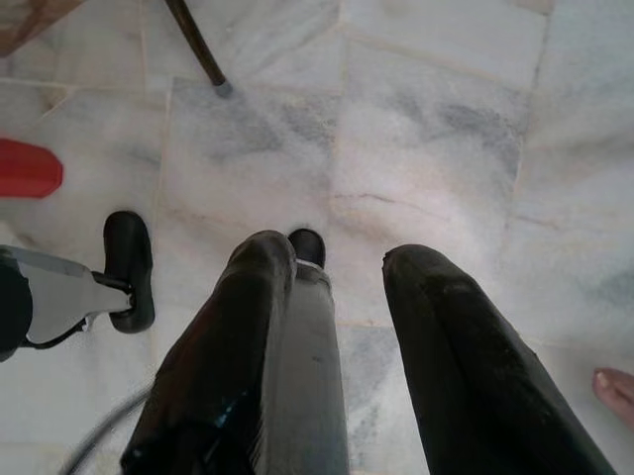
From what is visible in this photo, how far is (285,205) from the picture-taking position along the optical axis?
0.637m

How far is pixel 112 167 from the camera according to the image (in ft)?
2.110

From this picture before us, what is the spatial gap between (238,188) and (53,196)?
1.000 ft

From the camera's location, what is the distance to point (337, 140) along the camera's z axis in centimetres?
62.6

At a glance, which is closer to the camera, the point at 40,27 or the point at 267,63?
the point at 40,27

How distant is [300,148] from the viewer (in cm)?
62.9

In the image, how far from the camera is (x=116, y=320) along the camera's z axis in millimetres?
595

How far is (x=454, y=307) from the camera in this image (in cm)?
6.7

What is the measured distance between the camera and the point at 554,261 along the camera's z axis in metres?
0.629

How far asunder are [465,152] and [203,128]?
41.5cm

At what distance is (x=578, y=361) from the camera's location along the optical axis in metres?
0.639

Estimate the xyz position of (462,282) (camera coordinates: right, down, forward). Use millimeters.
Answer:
(27, 9, 73)

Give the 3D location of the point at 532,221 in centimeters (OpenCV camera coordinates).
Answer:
(34.5, -2.2, 62.5)

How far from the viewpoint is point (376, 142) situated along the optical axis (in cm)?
62.4

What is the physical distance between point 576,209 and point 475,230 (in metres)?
0.161

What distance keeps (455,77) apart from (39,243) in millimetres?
724

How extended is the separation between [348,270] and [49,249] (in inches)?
19.48

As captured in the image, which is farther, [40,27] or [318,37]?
[318,37]

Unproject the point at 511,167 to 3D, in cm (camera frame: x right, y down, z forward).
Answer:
(31.0, -10.6, 62.0)

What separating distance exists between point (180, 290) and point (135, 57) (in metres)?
0.378
